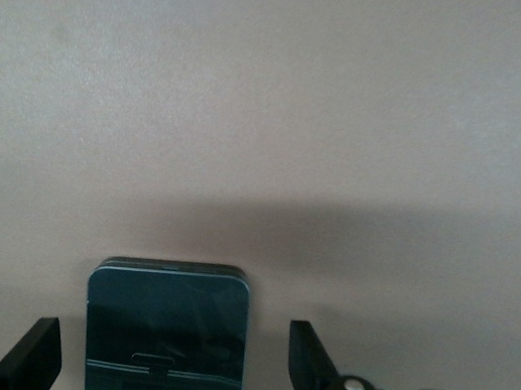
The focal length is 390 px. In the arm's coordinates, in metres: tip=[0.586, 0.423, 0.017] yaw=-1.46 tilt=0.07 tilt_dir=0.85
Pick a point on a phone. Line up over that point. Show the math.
Phone: pixel (166, 343)
Going straight down, the gripper lands at: (180, 323)
Offset right in the picture ≈ -0.006 m
Offset up in the picture ≈ -0.009 m
Picture right, in the arm's axes = (cos(yaw), sin(yaw)) = (cos(-1.46), sin(-1.46)) = (0.111, -0.994)
Picture up, in the arm's axes = (-sin(yaw), cos(yaw)) = (0.994, 0.111)
Move = offset right * picture right + offset up * picture up = -0.006 * (0.111, -0.994) + (-0.009) * (0.994, 0.111) = (-0.010, 0.005) m
New position = tip + move = (0.586, 0.423) + (-0.010, 0.005) = (0.576, 0.428) m
Distance to move = sqrt((-0.010)^2 + 0.005^2) = 0.011 m
Lined up before moving (within 0.02 m)? 0.011 < 0.02, so yes
